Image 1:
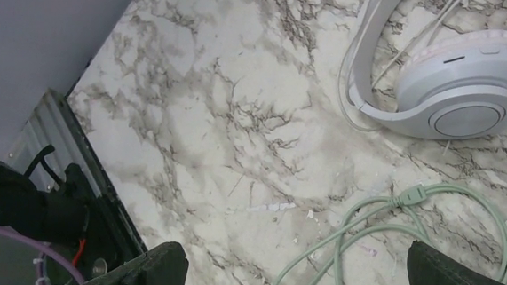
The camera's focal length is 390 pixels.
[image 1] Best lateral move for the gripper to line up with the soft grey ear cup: right.
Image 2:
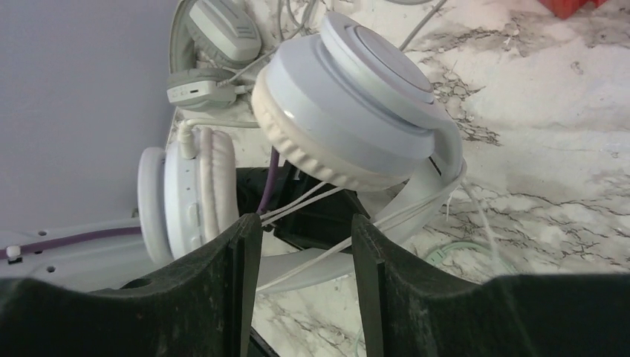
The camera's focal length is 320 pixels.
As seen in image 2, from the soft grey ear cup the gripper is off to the right.
